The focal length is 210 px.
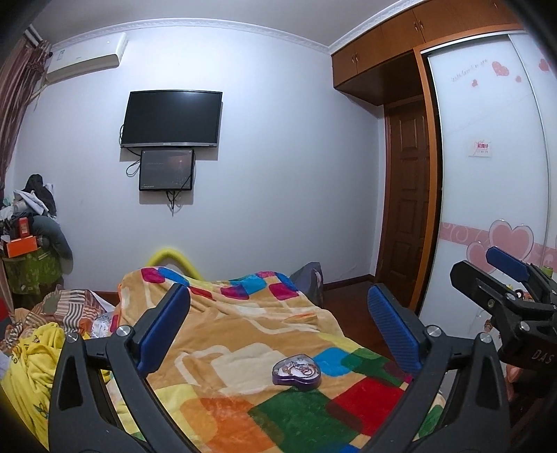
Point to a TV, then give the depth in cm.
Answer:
(172, 118), 123.6 cm

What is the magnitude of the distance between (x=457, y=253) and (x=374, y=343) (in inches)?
32.67

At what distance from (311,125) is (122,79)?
5.563 ft

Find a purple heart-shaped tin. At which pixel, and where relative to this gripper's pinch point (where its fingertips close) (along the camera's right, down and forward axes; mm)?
(297, 370), offset (40, 279, 253)

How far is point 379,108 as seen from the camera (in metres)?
1.996

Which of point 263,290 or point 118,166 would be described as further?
point 118,166

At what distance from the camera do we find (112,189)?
47.23 inches

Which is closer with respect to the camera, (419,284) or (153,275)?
(153,275)

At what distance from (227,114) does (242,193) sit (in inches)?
25.16

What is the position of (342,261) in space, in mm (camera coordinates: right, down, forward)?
(654, 380, 2106)

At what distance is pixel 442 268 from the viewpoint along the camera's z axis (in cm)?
96.3

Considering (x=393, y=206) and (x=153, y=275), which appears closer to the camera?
(x=153, y=275)

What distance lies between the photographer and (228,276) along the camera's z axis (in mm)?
1654

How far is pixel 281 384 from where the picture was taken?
0.349 meters

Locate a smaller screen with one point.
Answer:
(166, 170)

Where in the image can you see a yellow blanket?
(31,362)

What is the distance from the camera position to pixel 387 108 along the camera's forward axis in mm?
1901

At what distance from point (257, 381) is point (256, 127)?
1621mm

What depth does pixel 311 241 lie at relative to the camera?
6.264 ft

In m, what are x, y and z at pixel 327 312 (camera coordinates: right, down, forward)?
(0.187, 0.340, 0.770)

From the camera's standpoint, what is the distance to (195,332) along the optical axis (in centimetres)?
48.5
